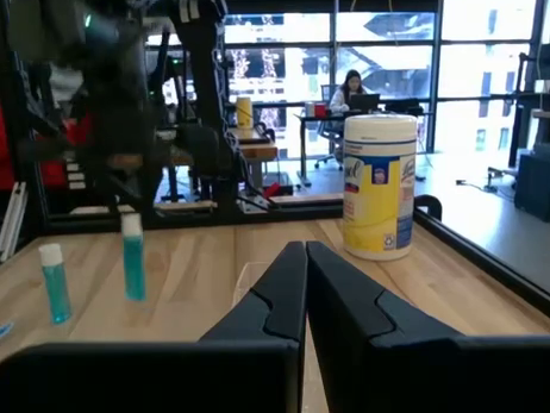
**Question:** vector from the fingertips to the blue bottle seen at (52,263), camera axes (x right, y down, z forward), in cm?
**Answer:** (-26.1, 6.0, 32.7)

